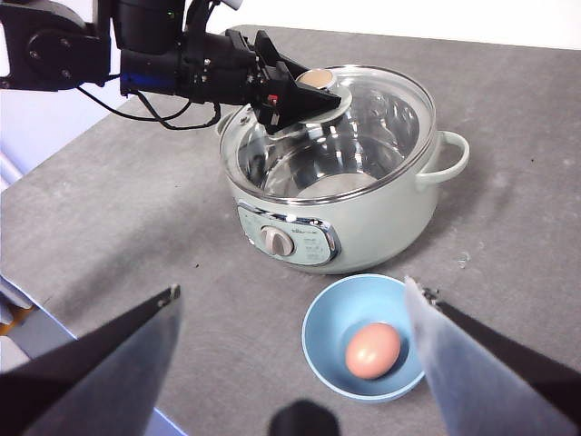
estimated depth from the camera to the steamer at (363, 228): 39.9 centimetres
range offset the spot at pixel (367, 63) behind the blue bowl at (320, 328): 38.4 centimetres
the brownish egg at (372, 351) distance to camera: 37.2 centimetres
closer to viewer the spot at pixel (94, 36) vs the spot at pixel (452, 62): the spot at pixel (94, 36)
